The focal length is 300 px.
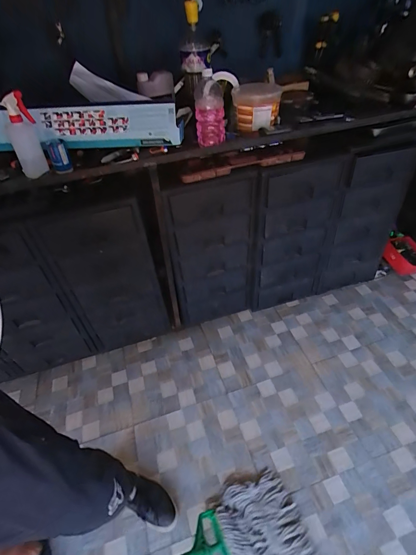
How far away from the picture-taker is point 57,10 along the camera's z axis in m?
0.94

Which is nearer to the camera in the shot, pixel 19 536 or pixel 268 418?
pixel 19 536

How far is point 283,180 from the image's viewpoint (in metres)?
1.06

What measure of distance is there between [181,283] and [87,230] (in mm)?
460

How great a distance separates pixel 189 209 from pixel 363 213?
0.79m

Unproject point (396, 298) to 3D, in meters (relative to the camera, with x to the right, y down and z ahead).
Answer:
(0.941, 0.107, 1.517)

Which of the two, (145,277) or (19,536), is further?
(145,277)

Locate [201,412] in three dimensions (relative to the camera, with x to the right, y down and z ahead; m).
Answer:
(-0.028, 0.540, 1.216)

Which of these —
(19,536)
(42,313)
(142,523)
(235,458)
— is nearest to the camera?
(19,536)

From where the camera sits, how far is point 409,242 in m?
1.59

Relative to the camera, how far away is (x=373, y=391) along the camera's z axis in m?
1.21

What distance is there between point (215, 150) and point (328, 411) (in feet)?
3.43

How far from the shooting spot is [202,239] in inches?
47.56

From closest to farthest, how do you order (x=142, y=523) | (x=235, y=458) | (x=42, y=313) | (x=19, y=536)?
(x=19, y=536) → (x=142, y=523) → (x=235, y=458) → (x=42, y=313)

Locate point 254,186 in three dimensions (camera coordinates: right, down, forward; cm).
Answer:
(16.5, -32.3, 107.6)

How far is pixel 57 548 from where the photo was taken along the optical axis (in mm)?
943

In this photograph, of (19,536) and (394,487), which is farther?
(394,487)

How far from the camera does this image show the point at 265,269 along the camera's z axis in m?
1.36

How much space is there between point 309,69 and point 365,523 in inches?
61.17

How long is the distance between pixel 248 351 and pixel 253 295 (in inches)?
10.92

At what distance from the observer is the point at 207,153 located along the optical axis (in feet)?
3.20

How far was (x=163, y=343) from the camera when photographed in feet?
4.79

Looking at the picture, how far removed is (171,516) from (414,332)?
4.149 ft
